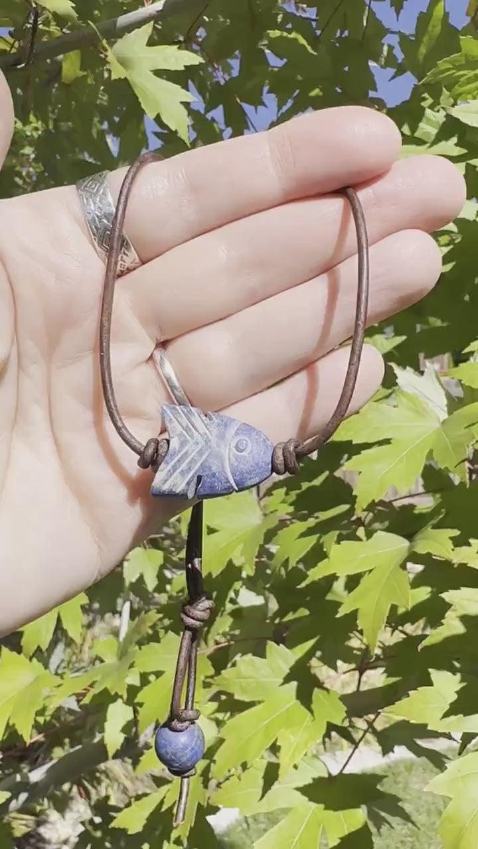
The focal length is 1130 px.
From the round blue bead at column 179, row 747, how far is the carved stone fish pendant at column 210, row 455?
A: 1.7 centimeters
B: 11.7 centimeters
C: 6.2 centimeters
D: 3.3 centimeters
C
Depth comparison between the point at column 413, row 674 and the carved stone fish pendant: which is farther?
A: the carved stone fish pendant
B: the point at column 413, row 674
B
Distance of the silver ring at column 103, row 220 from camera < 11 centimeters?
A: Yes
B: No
B
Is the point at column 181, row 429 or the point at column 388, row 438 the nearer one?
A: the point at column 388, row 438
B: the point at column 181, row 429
B
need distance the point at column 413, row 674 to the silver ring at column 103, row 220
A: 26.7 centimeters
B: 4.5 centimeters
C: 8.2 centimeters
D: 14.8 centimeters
D
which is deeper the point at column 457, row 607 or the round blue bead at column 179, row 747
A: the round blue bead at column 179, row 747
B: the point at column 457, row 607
B
